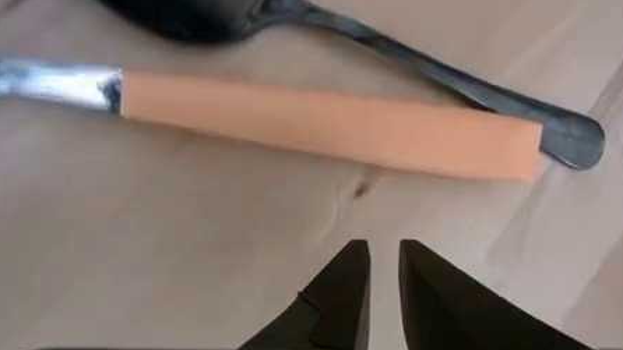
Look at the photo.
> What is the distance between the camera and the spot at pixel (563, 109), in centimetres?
approx. 14.7 centimetres
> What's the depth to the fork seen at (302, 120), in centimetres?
approx. 10.7 centimetres
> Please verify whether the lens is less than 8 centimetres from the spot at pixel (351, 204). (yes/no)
no
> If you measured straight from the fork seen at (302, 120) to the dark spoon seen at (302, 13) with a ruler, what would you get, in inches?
approx. 1.1 inches
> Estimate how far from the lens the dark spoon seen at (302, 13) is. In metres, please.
approx. 0.112 metres
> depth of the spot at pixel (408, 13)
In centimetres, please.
approx. 12.6 centimetres
